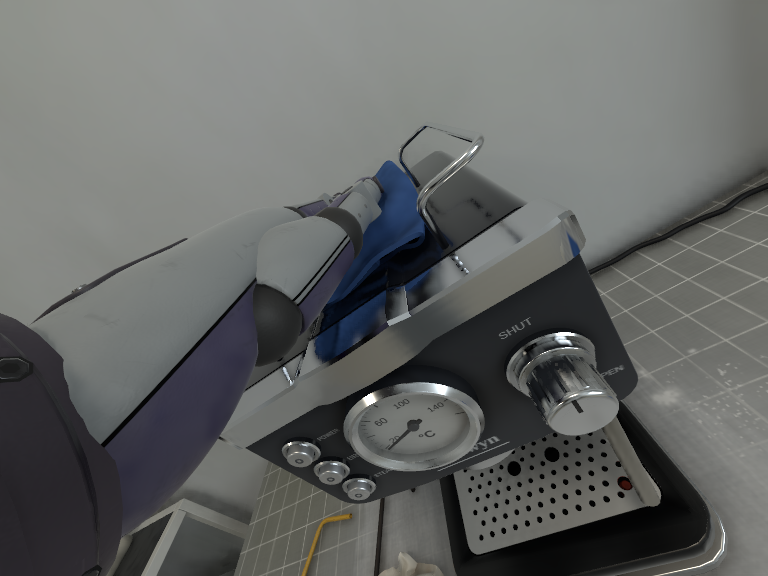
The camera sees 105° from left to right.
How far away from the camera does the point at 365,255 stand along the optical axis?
0.545 ft

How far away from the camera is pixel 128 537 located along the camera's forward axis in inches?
27.79

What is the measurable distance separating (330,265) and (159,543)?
2.917ft

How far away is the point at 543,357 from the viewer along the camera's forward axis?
121mm

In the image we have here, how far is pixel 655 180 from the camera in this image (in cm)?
38.1

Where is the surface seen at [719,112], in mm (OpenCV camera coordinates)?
(392, -205, 344)

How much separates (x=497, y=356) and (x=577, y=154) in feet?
1.161

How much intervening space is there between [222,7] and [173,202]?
0.218 metres

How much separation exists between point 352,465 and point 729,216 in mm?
523

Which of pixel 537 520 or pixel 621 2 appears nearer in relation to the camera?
pixel 537 520

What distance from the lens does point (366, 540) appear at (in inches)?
14.78

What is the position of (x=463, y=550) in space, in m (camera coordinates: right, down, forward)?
(0.072, 0.237, 0.265)

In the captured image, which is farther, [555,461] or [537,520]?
[555,461]

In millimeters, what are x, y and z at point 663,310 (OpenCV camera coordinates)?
(322, 26, 339)

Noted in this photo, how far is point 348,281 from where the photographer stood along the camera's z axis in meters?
0.159

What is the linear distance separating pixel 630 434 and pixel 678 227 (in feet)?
1.013

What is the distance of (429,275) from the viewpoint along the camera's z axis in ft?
0.415

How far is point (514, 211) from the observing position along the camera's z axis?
122 mm

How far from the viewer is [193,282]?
64 mm

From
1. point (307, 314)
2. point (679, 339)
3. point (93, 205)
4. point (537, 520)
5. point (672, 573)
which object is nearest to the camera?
point (307, 314)

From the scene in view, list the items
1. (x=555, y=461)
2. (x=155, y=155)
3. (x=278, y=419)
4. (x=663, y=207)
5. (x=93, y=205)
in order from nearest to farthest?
(x=278, y=419), (x=555, y=461), (x=155, y=155), (x=93, y=205), (x=663, y=207)

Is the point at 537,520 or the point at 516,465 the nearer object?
the point at 537,520

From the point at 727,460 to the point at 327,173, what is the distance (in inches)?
18.14
